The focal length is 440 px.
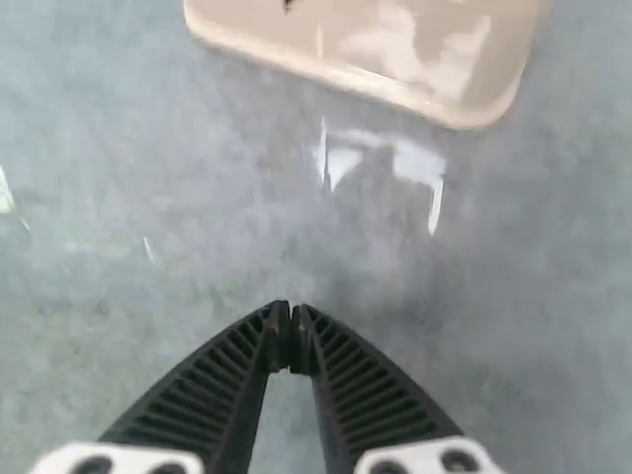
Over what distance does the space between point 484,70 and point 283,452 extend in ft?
0.458

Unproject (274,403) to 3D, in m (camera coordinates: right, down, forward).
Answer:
(-0.017, 0.054, 0.146)

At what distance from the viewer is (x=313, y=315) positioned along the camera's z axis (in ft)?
0.409

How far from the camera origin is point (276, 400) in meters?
0.146

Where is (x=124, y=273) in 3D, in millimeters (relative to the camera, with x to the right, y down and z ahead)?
(-73, 13, 162)

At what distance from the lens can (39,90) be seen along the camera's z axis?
0.612ft

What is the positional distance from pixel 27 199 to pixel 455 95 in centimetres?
16.6

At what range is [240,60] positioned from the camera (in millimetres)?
185

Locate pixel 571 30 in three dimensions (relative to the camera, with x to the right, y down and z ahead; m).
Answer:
(0.100, -0.085, 0.182)

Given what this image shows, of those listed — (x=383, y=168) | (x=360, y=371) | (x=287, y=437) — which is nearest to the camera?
(x=360, y=371)

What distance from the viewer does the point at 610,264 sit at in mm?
154

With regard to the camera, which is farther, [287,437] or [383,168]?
[383,168]

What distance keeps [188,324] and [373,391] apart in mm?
84

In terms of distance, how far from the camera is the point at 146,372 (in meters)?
0.151

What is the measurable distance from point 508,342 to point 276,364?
0.080 meters

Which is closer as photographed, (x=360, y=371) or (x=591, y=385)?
(x=360, y=371)

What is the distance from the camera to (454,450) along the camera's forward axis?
0.246ft

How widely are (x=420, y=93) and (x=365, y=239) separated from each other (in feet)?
0.193

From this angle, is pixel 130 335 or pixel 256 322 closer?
pixel 256 322

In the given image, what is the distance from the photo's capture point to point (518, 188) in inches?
6.45

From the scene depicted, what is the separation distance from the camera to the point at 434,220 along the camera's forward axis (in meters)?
0.162

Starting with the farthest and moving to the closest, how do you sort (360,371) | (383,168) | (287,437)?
(383,168) → (287,437) → (360,371)

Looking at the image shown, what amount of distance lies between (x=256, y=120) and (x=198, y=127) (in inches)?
0.90
